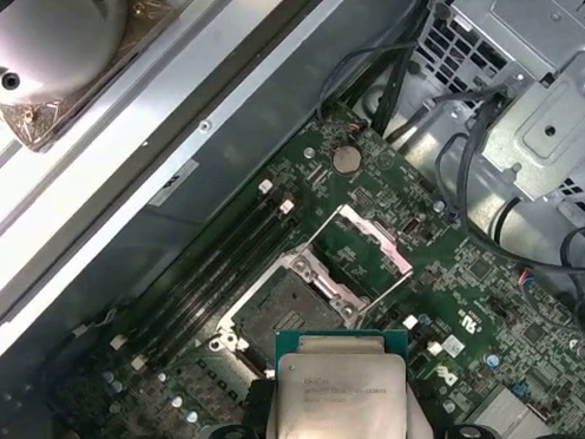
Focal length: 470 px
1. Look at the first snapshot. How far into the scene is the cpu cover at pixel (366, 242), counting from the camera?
333 millimetres.
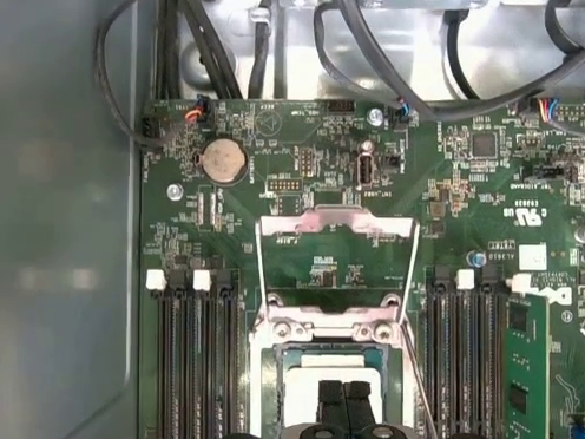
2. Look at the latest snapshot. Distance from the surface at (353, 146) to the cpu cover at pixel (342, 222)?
37 millimetres.
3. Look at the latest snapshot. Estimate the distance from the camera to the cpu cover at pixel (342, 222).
211 millimetres.
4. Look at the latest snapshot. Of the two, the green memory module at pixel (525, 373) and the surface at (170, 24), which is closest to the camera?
The green memory module at pixel (525, 373).
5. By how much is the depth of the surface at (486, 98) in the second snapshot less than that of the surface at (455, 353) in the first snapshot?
93 millimetres.
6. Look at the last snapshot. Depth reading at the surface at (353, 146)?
220 millimetres.
